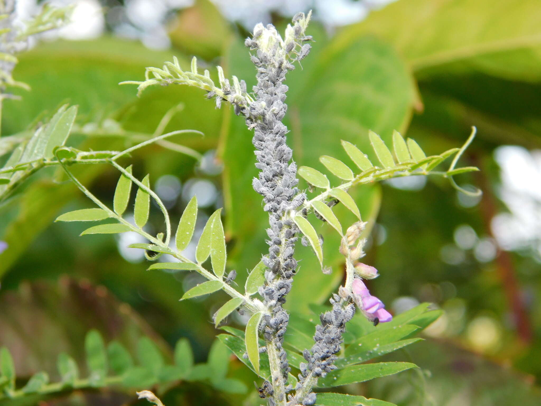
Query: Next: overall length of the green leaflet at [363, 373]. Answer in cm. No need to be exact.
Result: Around 2 cm long.
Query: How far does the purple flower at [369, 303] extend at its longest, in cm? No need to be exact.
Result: Somewhere around 1 cm.
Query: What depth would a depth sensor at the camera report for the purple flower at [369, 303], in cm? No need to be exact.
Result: About 14 cm from the camera.
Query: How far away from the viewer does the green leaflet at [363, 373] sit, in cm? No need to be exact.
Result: 15 cm.
